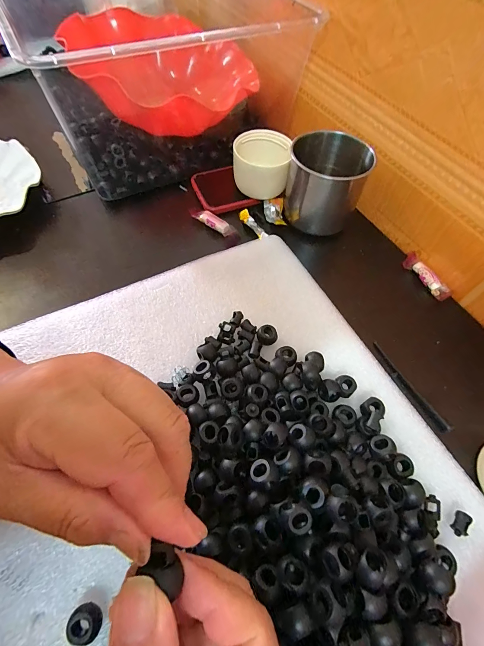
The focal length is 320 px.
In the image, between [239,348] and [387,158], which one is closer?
[239,348]

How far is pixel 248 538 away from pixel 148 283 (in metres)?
0.224

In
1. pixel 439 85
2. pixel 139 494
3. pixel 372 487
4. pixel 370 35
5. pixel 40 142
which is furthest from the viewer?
pixel 40 142

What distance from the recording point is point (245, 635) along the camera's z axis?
4.42 inches

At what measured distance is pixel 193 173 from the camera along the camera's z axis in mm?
393

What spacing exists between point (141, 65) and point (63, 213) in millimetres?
243

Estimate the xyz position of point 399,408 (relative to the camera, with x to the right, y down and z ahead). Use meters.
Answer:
(0.127, 0.068, 0.253)

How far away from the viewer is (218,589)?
11.9cm

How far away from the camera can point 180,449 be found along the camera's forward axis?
12.7 centimetres

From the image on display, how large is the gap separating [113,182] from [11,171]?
0.126 meters

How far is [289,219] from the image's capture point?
0.364m

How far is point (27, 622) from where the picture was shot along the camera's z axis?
7.06 inches

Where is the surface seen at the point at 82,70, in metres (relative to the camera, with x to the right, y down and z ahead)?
(-0.154, -0.244, 0.304)

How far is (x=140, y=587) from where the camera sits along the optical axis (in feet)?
0.358

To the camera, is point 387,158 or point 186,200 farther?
point 186,200

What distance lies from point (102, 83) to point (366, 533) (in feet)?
1.521

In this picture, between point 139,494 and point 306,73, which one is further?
point 306,73

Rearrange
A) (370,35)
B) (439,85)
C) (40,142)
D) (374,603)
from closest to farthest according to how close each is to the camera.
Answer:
1. (374,603)
2. (439,85)
3. (370,35)
4. (40,142)

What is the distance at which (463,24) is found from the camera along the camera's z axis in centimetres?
23.9

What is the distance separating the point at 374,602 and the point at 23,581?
0.200 metres

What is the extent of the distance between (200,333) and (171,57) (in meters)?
0.406

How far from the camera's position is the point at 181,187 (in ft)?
1.284

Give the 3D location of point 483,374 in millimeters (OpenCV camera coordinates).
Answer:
(240, 51, 313)
